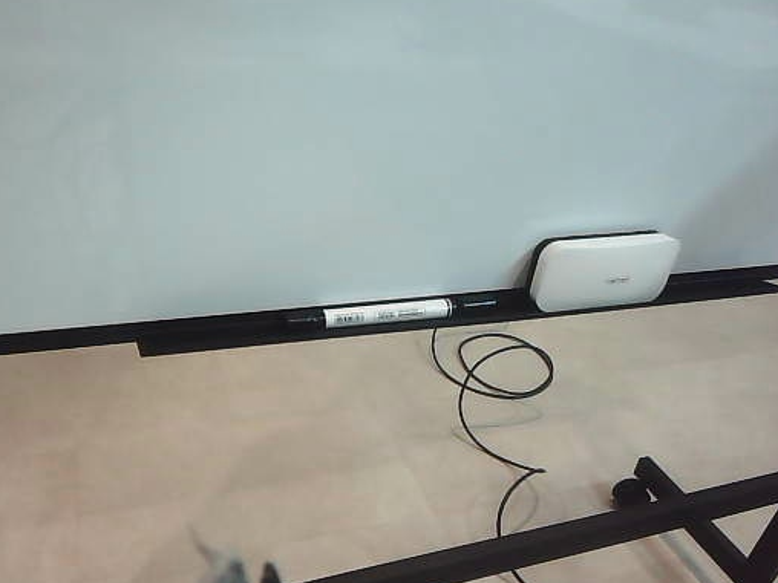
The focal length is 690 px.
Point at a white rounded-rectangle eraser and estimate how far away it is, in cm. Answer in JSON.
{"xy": [604, 270], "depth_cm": 56.7}
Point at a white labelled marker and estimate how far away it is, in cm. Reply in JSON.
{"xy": [388, 312], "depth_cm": 54.3}
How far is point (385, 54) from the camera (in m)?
0.445
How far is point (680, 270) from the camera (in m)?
0.641
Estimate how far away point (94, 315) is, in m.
0.483
